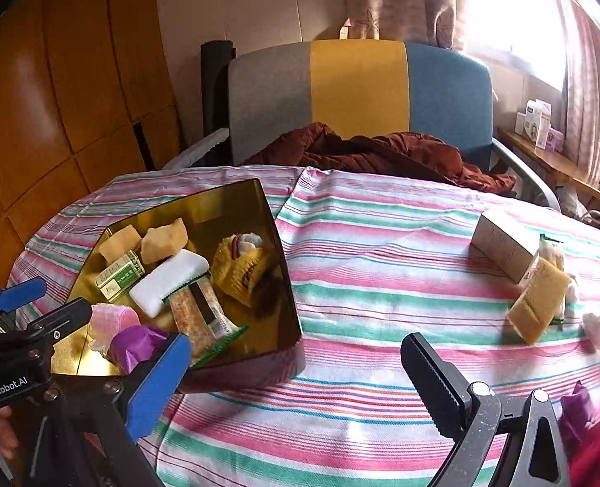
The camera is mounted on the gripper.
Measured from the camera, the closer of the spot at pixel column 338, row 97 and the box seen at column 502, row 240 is the box seen at column 502, row 240.
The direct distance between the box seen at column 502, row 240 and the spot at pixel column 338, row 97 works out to 823 millimetres.
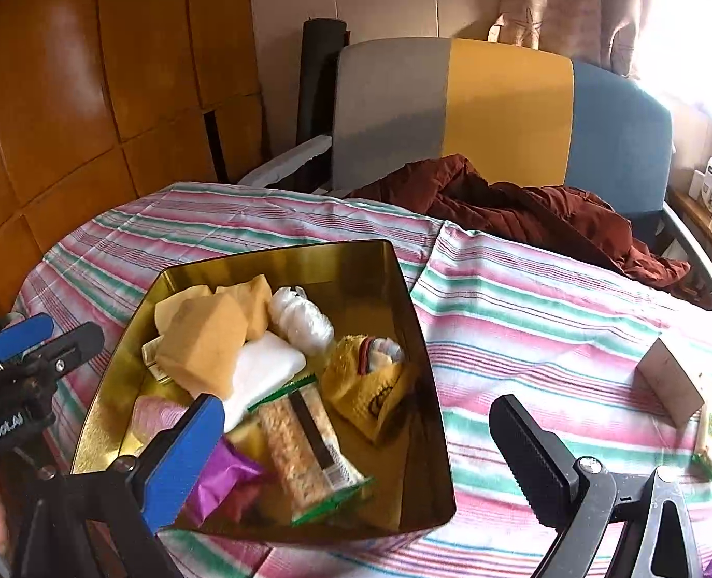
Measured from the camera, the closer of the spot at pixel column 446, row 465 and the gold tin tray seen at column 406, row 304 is the spot at pixel column 446, row 465.
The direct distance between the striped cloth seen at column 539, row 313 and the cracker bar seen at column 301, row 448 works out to 284 millimetres.
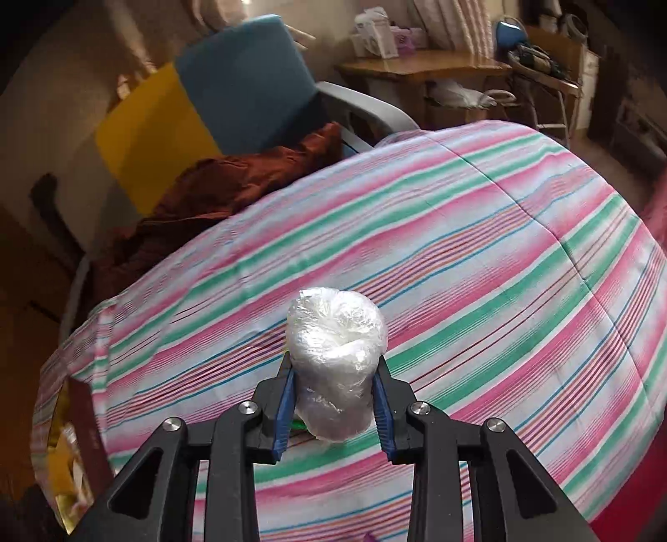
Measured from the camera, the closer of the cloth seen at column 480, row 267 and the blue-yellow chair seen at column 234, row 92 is the cloth.
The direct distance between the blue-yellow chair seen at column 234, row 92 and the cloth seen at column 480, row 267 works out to 825 millimetres.
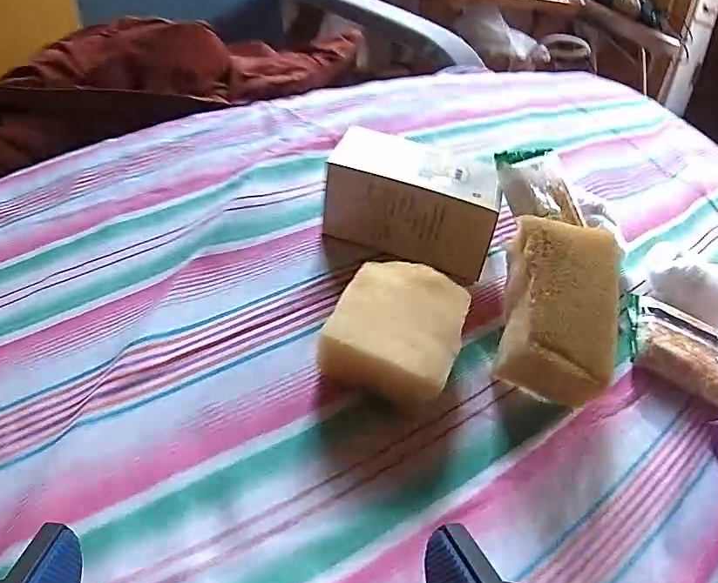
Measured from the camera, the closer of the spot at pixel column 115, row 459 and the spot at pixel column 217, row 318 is the spot at pixel column 115, row 459.
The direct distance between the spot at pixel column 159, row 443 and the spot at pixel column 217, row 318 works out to 75 millimetres.
